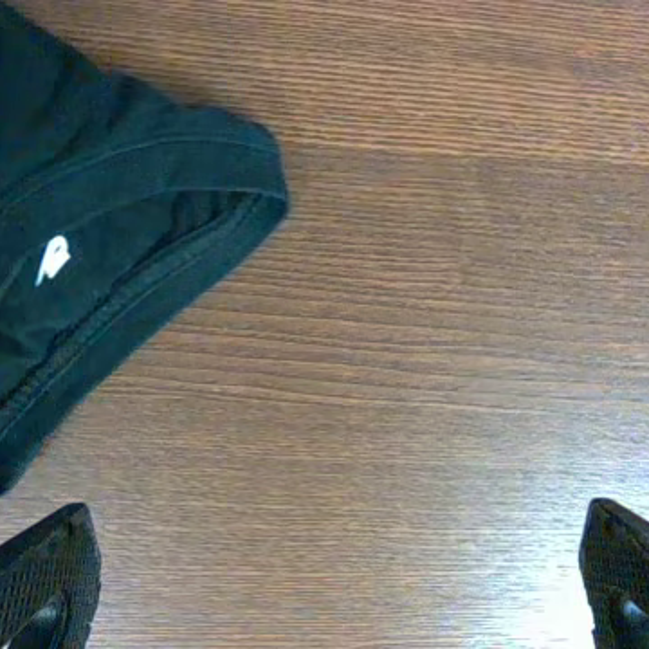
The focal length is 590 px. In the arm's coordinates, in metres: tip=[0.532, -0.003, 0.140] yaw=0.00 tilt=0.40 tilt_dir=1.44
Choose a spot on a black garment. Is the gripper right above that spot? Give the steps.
Black garment: pixel (15, 206)
Going straight down, the gripper lands at: (321, 387)
Error right in the image: about -0.106 m
Error up in the image: about 0.067 m
Image right, in the arm's axes = (cos(yaw), sin(yaw)) = (cos(0.00), sin(0.00)) = (1.000, 0.000)
Image up, in the arm's axes = (-sin(yaw), cos(yaw)) = (0.000, 1.000)
Move = error right * image right + error up * image up = -0.106 * (1.000, 0.000) + 0.067 * (0.000, 1.000) = (-0.106, 0.067) m
Goal = tip + move = (0.532, -0.003) + (-0.106, 0.067) = (0.426, 0.064) m
Distance to move = sqrt((-0.106)^2 + 0.067^2) = 0.125 m
Lined up (within 0.02 m)? 0.125 >= 0.02, so no
